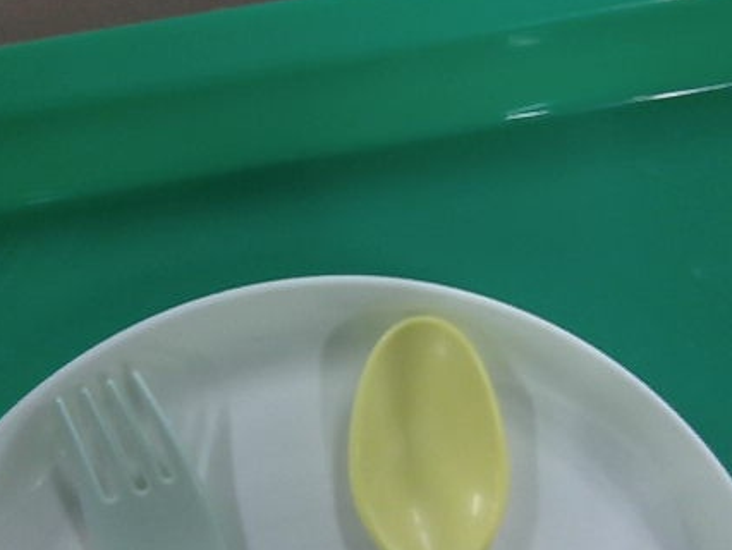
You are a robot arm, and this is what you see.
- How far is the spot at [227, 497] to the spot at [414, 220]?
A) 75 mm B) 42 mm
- A)
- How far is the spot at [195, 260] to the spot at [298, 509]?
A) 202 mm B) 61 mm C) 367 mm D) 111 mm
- B)
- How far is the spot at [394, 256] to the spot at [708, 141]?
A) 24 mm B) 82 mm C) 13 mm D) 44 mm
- B)
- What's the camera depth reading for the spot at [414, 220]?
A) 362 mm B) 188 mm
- B)
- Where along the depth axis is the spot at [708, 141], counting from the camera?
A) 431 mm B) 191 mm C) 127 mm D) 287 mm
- B)
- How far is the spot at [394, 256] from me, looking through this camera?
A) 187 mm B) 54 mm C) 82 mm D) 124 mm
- A)
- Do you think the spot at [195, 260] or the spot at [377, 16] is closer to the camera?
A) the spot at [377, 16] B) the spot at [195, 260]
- A)
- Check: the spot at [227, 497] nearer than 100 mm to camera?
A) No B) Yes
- A)
